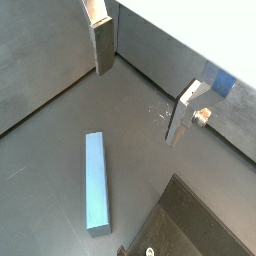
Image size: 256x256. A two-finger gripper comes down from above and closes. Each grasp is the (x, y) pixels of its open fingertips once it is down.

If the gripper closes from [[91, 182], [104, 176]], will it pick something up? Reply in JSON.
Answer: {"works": false, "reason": "too_narrow"}

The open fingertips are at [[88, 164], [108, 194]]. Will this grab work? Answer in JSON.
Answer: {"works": false, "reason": "too_narrow"}

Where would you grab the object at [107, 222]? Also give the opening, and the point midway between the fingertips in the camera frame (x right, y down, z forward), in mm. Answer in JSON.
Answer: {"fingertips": [[82, 188], [114, 182]], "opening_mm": 47, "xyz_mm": [-39, 62, 228]}

